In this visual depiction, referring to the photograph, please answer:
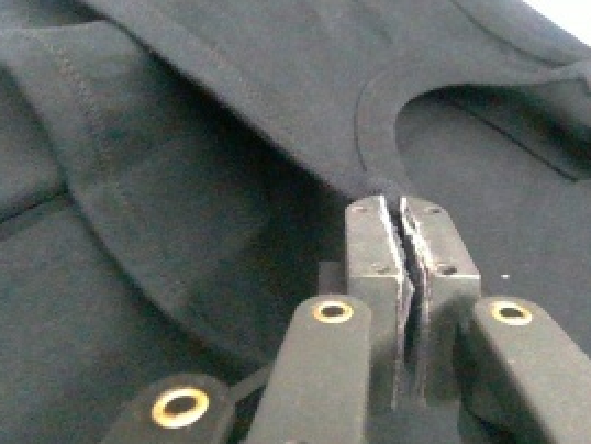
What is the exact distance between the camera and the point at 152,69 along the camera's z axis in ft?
0.56

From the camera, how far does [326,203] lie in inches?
6.81

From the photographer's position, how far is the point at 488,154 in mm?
220

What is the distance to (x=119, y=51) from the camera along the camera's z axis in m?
0.17

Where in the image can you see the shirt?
(159,163)

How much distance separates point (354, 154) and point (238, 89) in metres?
0.05

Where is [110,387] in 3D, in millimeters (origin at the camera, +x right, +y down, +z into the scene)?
(-50, 45, 137)

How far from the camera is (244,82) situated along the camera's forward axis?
6.77 inches

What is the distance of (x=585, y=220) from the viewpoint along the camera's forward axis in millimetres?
210

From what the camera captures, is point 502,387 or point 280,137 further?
point 280,137

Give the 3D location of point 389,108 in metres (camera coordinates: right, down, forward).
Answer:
(0.039, -0.047, 0.193)

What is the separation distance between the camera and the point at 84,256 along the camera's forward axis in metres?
0.15

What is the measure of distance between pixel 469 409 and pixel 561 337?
0.064 ft

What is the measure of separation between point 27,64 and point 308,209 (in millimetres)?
96

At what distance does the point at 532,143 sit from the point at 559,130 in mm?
20

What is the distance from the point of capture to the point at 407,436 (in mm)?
141

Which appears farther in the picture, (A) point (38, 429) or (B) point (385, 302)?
(A) point (38, 429)

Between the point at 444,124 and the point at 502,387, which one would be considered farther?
the point at 444,124
